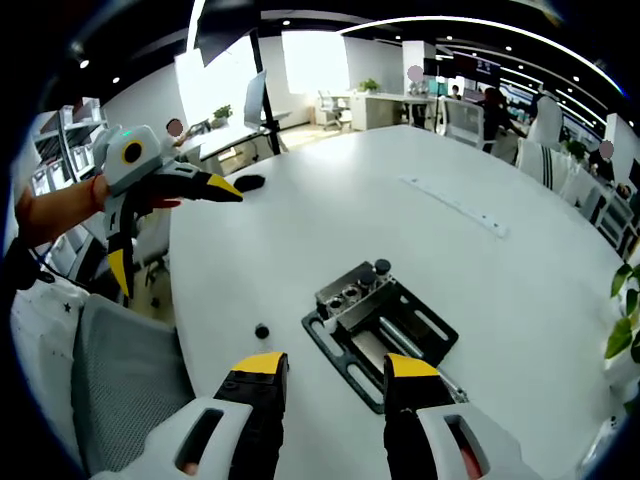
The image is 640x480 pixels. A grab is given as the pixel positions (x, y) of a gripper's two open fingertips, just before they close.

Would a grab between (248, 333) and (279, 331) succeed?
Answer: Yes

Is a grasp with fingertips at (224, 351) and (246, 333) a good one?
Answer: No

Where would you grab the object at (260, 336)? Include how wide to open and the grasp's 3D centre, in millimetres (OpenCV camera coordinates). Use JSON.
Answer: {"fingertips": [[251, 343], [274, 323]], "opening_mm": 40, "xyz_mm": [-86, 98, 249]}

